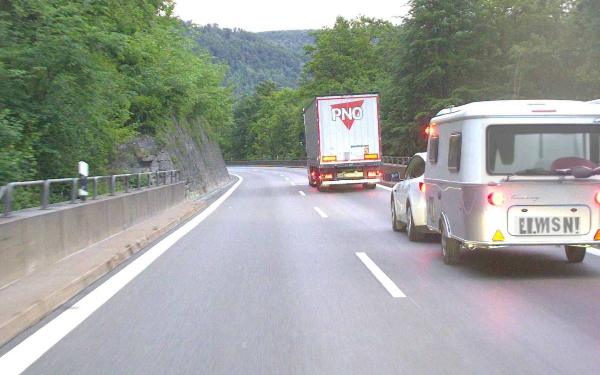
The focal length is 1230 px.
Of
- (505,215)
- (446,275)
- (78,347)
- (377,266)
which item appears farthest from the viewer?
(377,266)

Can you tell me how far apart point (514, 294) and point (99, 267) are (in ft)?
17.8

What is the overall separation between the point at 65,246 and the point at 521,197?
20.6 ft

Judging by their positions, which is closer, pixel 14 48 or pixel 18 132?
pixel 18 132

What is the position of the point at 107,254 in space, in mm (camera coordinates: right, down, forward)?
(-2815, 982, 18051)

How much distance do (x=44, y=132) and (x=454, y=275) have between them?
20512 millimetres

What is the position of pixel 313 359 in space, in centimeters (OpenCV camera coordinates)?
(10, 131, 946)

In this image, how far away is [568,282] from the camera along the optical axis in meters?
14.7

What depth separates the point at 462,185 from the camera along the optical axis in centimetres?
1634

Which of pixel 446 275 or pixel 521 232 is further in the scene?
pixel 446 275

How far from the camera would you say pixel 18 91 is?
3477cm

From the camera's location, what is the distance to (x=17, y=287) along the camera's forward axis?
13.4m

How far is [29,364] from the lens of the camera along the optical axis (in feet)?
30.4

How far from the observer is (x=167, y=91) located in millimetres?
50022

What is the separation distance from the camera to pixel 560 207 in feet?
47.1

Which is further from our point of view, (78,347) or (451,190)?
(451,190)

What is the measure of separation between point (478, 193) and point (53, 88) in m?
23.9

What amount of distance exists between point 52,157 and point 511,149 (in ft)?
76.8

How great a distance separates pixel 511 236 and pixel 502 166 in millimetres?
818

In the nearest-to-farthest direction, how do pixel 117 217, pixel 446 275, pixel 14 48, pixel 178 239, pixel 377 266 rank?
pixel 446 275, pixel 377 266, pixel 117 217, pixel 178 239, pixel 14 48

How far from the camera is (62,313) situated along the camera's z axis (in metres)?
12.2

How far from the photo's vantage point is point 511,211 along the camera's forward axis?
14.3m

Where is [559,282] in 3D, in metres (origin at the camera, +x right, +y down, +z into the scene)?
(3.09, 1.13, 14.77)
